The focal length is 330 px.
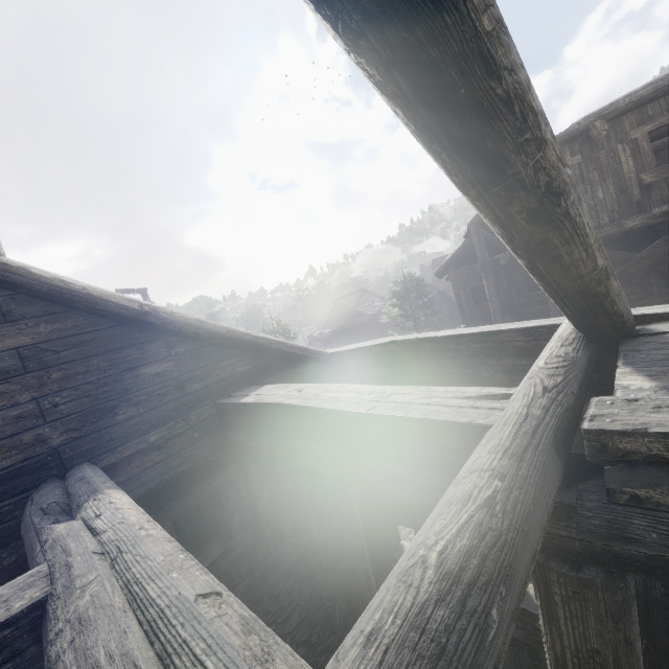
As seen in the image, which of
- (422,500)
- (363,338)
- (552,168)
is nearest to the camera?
(552,168)

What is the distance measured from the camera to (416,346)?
17.0ft

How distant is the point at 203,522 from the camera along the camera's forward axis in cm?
707

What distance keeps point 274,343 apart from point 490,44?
199 inches

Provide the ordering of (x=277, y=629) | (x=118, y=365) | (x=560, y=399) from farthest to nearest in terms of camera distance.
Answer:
(x=277, y=629) → (x=118, y=365) → (x=560, y=399)

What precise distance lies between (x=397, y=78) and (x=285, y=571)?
6994 mm

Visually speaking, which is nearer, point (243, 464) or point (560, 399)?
point (560, 399)

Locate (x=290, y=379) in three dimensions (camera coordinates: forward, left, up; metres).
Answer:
(5.93, 0.79, -0.81)

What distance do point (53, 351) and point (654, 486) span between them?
538 cm

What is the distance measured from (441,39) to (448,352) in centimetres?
419

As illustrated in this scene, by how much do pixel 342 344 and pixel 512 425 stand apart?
38.1 m

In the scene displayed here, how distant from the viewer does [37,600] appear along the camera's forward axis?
1630mm

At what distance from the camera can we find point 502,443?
176cm

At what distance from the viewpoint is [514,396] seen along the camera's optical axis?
228 centimetres

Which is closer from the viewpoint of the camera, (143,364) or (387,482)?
(387,482)

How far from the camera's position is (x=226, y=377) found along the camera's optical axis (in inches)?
208

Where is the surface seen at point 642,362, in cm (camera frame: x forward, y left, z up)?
(252, -232, -21)

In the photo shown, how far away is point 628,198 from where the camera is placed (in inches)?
350

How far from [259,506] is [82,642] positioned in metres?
4.62

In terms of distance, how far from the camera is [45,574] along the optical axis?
1823mm

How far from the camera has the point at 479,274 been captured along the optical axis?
1647cm

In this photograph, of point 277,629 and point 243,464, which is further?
point 277,629

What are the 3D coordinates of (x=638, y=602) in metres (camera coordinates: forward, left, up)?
(4.22, -3.83, -3.38)
